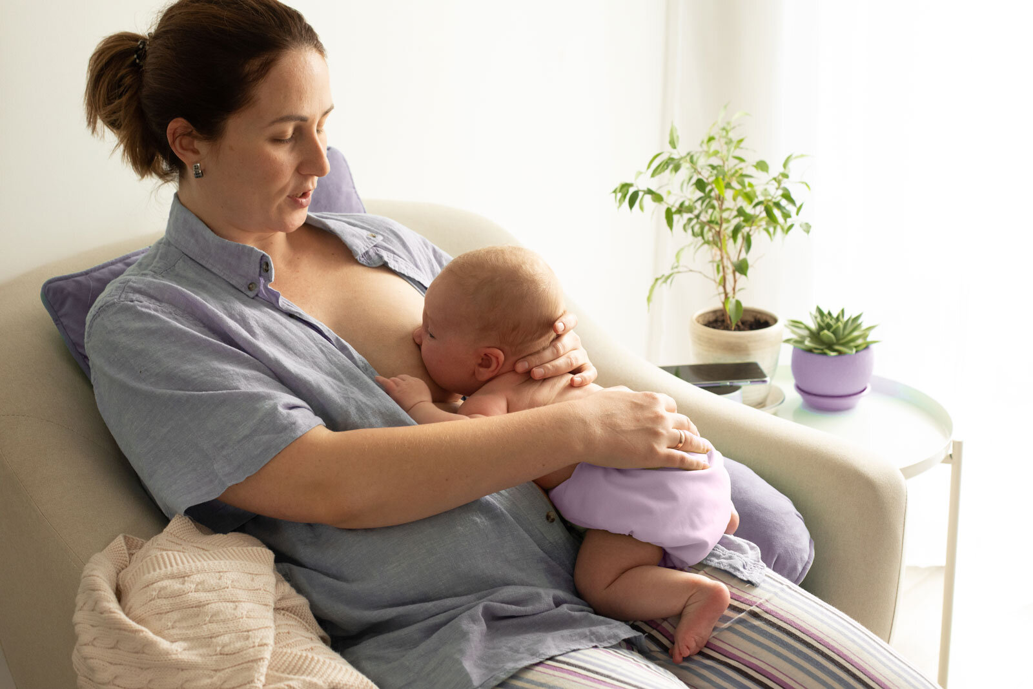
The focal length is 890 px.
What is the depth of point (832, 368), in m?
2.00
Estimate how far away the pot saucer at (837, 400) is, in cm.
202.5
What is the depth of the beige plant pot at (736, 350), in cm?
210.5
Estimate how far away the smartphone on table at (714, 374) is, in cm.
197.6
